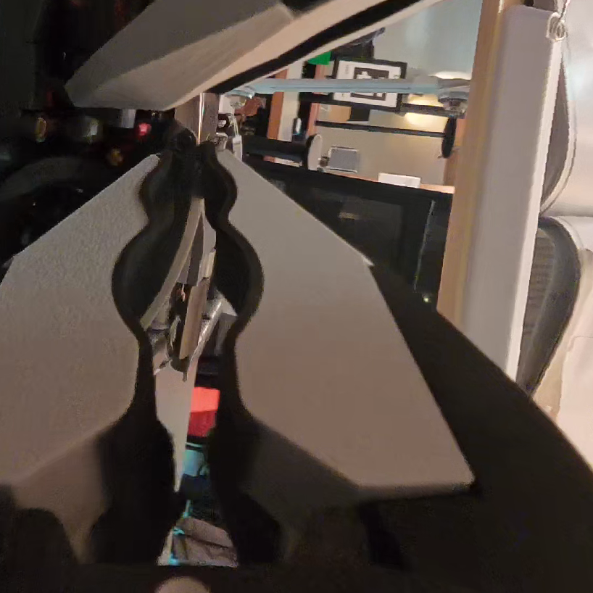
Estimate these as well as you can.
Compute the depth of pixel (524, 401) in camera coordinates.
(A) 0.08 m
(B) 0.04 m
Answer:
(A) 0.08 m
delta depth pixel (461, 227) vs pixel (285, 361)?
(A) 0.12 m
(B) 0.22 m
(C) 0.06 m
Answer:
(B) 0.22 m
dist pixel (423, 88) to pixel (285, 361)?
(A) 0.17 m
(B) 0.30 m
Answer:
(B) 0.30 m
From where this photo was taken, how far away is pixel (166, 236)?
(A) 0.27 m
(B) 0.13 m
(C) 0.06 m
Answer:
(B) 0.13 m
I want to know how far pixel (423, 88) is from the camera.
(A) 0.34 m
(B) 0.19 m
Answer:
(A) 0.34 m
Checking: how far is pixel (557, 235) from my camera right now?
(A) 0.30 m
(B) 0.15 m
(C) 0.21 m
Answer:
(A) 0.30 m
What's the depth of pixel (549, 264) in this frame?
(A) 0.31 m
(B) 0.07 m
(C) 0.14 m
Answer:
(A) 0.31 m
